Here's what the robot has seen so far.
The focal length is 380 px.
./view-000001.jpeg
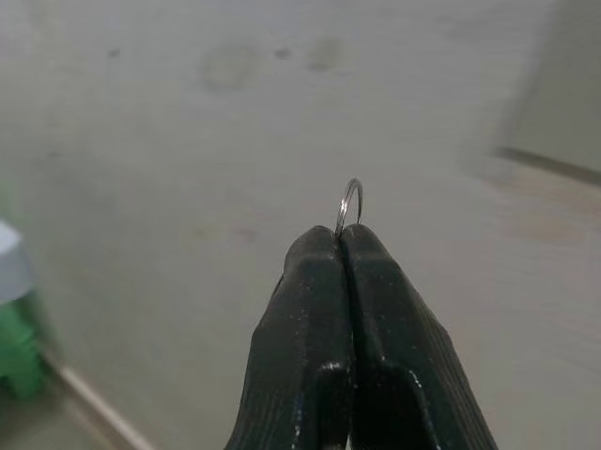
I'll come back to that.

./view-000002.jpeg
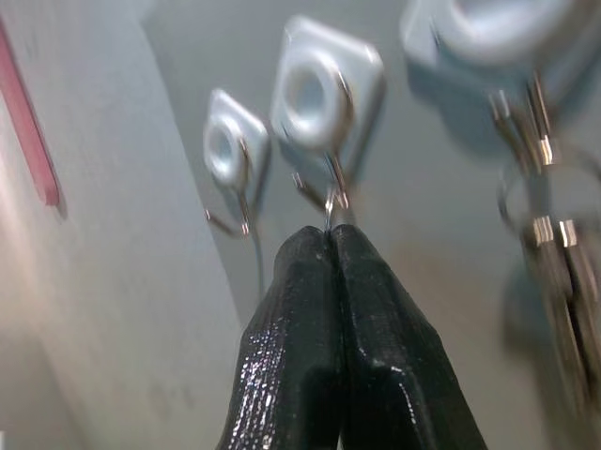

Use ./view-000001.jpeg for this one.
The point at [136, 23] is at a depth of 359 mm.
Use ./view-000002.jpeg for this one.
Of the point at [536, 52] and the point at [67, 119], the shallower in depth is the point at [536, 52].
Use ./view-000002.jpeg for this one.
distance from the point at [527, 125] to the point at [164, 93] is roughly 195 mm
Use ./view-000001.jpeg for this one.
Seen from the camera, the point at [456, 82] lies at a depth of 223 mm.
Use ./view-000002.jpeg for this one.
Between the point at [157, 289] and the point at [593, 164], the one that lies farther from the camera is the point at [157, 289].
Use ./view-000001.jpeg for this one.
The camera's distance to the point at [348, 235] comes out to 88 mm.
